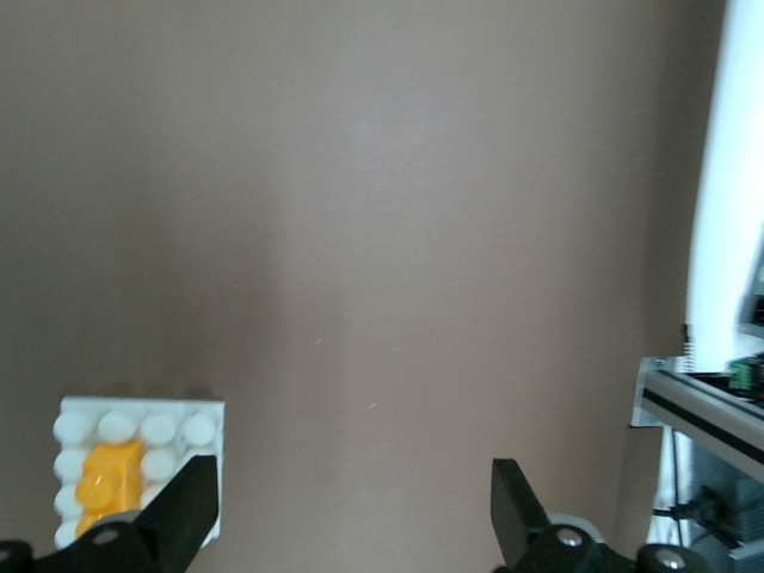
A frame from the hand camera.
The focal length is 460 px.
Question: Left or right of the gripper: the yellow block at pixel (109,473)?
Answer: Left

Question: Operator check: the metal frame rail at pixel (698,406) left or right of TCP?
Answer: Right

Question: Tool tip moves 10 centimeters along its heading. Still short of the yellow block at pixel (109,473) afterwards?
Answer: Yes

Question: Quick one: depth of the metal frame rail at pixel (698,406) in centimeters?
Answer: About 38.7 centimeters

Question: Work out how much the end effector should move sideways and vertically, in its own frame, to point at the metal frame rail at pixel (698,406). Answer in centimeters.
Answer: 27.4 centimeters to the right, then 5.4 centimeters down

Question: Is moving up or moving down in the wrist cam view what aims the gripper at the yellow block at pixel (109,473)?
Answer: Down

